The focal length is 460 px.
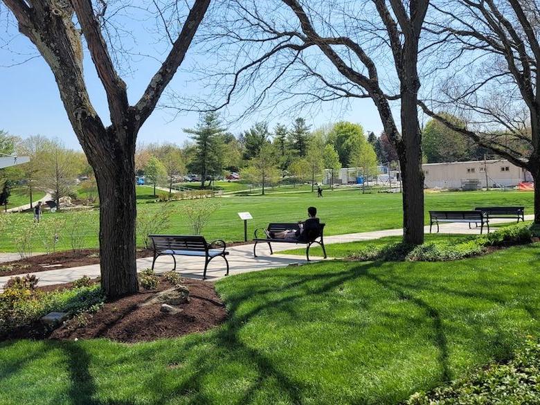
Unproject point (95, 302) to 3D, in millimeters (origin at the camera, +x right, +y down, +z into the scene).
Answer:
(-2213, 1276, 5895)

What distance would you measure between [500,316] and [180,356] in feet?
10.9

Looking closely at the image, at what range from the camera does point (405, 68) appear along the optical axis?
33.7 feet

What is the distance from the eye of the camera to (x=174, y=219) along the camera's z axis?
28688mm

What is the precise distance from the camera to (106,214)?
609 centimetres

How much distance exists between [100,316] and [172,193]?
66181 millimetres

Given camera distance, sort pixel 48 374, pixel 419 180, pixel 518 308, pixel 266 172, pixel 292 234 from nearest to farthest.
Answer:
pixel 48 374 → pixel 518 308 → pixel 419 180 → pixel 292 234 → pixel 266 172

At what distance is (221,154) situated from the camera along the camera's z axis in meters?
78.4

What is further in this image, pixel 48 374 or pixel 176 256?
pixel 176 256

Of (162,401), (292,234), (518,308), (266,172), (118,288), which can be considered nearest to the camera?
(162,401)

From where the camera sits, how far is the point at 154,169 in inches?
2968

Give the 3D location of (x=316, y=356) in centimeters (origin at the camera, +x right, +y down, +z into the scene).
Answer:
(41, 135, 408)

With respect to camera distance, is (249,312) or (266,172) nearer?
(249,312)

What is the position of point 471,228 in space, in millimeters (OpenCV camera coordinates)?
(7453, 972, 17125)

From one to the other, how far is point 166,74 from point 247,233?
38.9 feet

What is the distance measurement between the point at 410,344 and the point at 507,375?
888mm

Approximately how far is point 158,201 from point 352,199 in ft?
82.1

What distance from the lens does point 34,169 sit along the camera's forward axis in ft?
166

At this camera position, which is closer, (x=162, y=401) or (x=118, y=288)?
(x=162, y=401)

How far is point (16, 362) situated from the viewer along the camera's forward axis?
442cm

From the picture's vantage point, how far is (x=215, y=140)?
78625 millimetres

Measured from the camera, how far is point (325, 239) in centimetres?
1498

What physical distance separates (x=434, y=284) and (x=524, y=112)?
12.7 m
